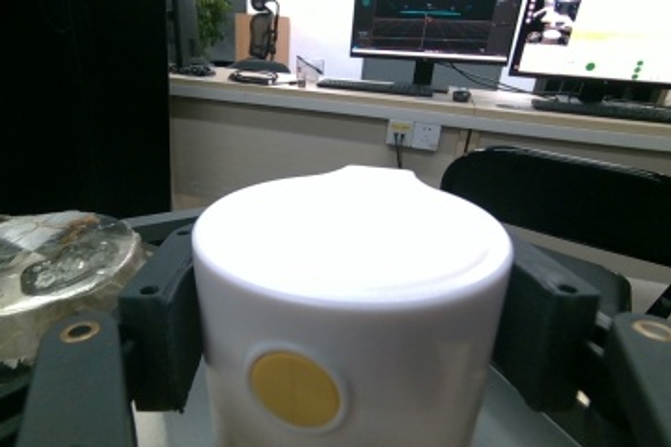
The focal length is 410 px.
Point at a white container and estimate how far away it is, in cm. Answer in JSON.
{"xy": [353, 263], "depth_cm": 6.7}
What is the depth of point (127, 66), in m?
1.302
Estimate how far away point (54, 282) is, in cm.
11.9
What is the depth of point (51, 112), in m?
1.338
